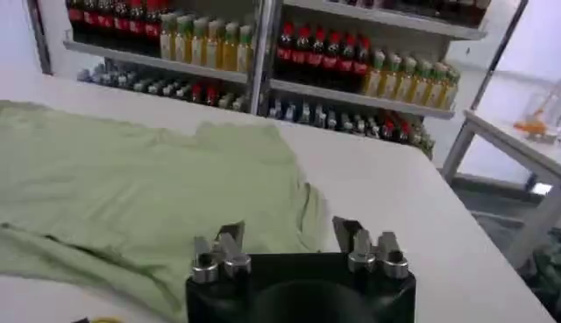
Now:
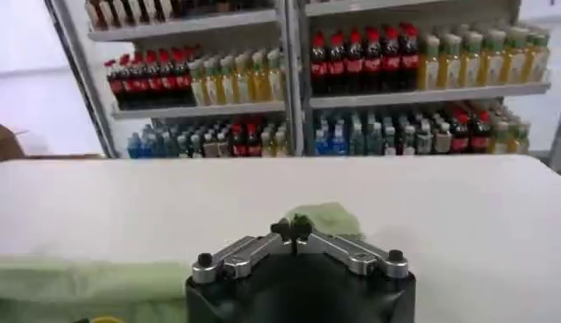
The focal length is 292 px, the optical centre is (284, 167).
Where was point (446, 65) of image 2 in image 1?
[386, 79]
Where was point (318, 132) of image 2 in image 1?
[271, 111]
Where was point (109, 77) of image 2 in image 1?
[68, 2]
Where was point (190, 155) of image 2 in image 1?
hidden
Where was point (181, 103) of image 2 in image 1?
[145, 51]
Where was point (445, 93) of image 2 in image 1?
[381, 102]
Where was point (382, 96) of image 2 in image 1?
[331, 91]
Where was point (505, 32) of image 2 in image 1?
[432, 65]
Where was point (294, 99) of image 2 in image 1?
[257, 76]
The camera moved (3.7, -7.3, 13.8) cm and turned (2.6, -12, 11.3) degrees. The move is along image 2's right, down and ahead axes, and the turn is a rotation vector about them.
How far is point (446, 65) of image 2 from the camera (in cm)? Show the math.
Same point in image 1: (386, 79)
Lens distortion: small
With the camera's turn undone = (386, 79) rotated by (-2.6, 12, -11.3) degrees = (438, 60)
Parallax in x = 438 − 446 = -8 px, too small to triangulate
Depth ≈ 109.9 cm
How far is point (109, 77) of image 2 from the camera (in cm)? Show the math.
Same point in image 1: (68, 2)
Lens distortion: small
With the camera's turn undone = (68, 2) rotated by (-2.6, 12, -11.3) degrees = (132, 71)
Parallax in x = 132 − 109 = 23 px
Pixels from centre = 132 − 284 = -152 px
Depth = (focal length × move right − pixels from centre × move ahead) / parallax = (292 × 3.7 − (-152) × 13.8) / 23 = (1080.4 − (-2097.6)) / 23 = 3178 / 23 = 138.2 cm
